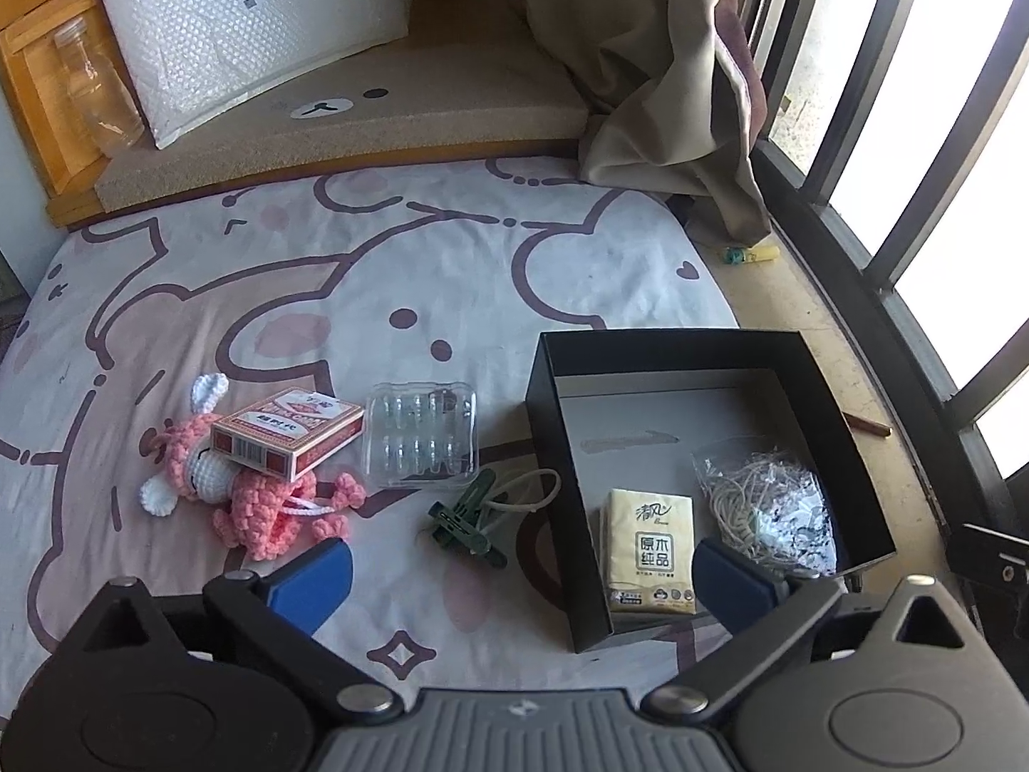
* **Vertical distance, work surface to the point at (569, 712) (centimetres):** 23.2
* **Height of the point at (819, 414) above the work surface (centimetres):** 4.2
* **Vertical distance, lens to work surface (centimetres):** 30.0
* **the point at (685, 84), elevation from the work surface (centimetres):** 13.9
